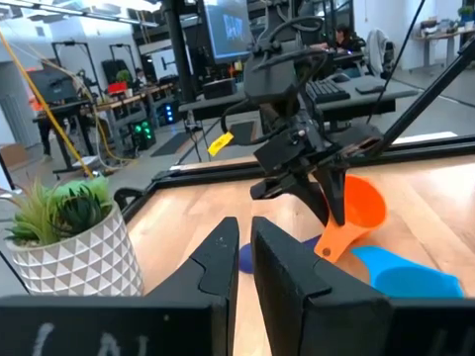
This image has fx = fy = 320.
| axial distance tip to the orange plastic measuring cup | 12.5 inches |
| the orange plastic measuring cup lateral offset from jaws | 8.0 inches right |
